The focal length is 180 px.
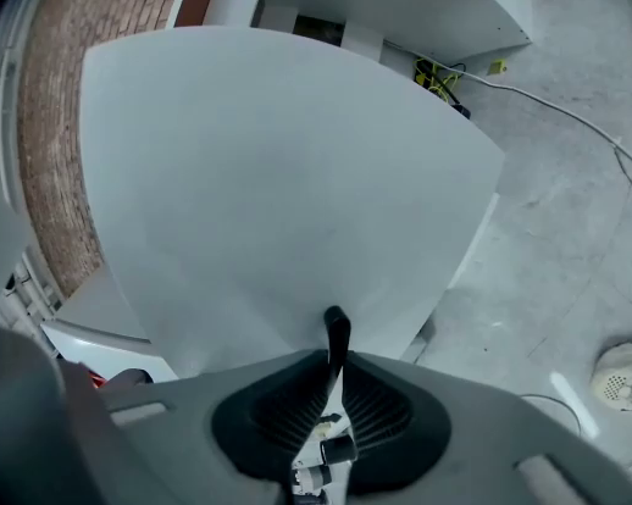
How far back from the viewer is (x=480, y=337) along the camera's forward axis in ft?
1.368

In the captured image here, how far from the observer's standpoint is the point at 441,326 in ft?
1.899

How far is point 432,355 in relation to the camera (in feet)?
1.921

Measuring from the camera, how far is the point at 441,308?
0.593 metres

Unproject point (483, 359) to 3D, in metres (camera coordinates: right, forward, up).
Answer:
(0.508, 0.385, -0.323)

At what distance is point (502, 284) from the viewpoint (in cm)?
37.7

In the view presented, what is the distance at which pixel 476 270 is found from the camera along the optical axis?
468 millimetres

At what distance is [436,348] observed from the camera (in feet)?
1.892

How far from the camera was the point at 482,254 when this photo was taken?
1.476 ft

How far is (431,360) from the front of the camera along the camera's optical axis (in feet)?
1.919
